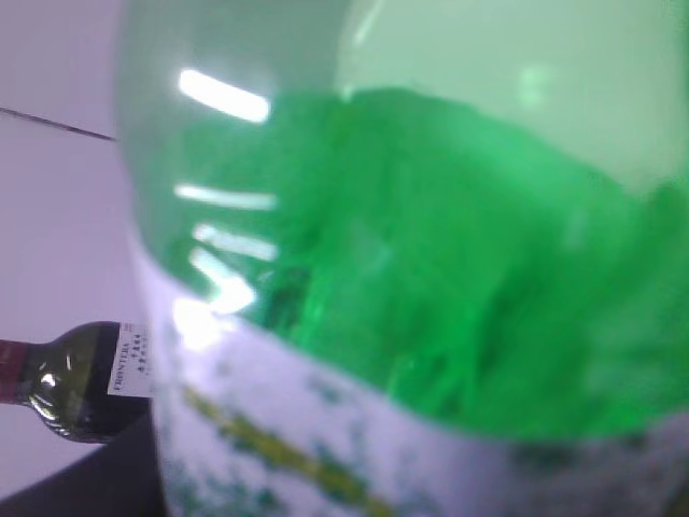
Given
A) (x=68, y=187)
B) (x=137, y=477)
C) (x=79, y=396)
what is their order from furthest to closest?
(x=68, y=187)
(x=79, y=396)
(x=137, y=477)

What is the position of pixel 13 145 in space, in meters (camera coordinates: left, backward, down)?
(0.230, -0.366, -0.067)

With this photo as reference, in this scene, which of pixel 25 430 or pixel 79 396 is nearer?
pixel 79 396

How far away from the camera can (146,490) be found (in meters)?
0.07

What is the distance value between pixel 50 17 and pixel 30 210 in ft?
0.43

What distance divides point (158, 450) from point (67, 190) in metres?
0.36

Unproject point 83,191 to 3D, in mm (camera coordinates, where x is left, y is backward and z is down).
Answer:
(193, -388, -38)

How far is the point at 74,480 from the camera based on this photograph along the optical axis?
69 millimetres

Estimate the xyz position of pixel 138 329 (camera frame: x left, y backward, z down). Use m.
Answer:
(0.109, -0.276, 0.045)

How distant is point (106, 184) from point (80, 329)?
0.16 metres

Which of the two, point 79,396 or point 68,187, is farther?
point 68,187

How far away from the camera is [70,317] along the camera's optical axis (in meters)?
0.40

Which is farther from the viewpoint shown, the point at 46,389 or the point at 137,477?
the point at 46,389

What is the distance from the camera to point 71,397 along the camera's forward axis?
0.833 ft

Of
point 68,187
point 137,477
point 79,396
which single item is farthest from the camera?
point 68,187

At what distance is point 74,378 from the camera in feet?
0.83

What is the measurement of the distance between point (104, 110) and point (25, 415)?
23.9 cm

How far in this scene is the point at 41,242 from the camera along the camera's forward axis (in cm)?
38.6

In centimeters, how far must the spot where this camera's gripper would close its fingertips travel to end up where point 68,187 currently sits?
34.1

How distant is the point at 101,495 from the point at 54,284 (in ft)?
1.25

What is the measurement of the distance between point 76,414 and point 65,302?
170 millimetres

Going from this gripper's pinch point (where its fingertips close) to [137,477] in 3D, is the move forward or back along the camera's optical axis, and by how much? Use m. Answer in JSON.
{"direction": "back", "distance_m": 0.052}

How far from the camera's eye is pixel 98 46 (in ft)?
1.19

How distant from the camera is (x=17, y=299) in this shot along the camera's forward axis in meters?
0.39

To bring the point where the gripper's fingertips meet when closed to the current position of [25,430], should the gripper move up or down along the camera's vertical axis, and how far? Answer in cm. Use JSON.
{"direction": "down", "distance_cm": 11.4}

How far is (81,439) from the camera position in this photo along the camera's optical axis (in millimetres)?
258

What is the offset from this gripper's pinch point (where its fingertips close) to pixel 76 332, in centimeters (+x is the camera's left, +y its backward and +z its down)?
(13.6, -14.4, 1.2)
